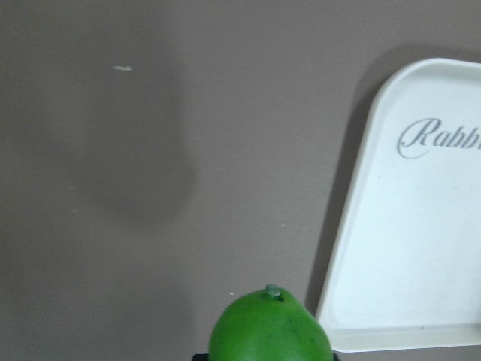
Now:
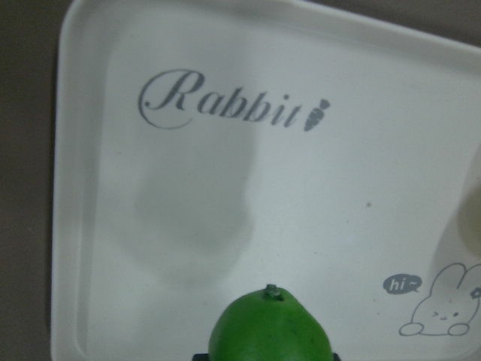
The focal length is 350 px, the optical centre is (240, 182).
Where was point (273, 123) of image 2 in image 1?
[478, 148]
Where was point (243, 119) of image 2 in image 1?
[461, 147]
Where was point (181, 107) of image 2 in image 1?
[423, 143]
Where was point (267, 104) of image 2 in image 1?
[477, 135]
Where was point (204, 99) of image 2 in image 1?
[438, 136]
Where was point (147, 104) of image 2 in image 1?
[403, 143]
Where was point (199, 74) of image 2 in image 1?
[438, 120]
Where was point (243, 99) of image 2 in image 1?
[462, 134]
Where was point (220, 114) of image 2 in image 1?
[446, 145]
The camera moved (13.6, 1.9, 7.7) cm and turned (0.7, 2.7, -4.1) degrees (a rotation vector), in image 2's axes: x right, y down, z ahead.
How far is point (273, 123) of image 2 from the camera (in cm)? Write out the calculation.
Same point in image 1: (478, 148)
Lens distortion: small
Without the rotation = (478, 148) rotated by (-0.7, -2.7, 4.1) degrees = (456, 169)
Parallax in x = 456 − 273 = 183 px
Pixels from centre = 456 − 240 = 216 px
Depth = (focal length × move right − pixels from centre × move ahead) / parallax = (350 × 13.6 − 216 × 7.7) / 183 = (4760 − 1663.2) / 183 = 3096.8 / 183 = 16.9 cm
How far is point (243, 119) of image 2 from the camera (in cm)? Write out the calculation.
Same point in image 1: (461, 147)
Lens distortion: small
Without the rotation = (461, 147) rotated by (-0.7, -2.7, 4.1) degrees = (440, 167)
Parallax in x = 440 − 243 = 197 px
Pixels from centre = 440 − 240 = 200 px
Depth = (focal length × move right − pixels from centre × move ahead) / parallax = (350 × 13.6 − 200 × 7.7) / 197 = (4760 − 1540) / 197 = 3220 / 197 = 16.3 cm
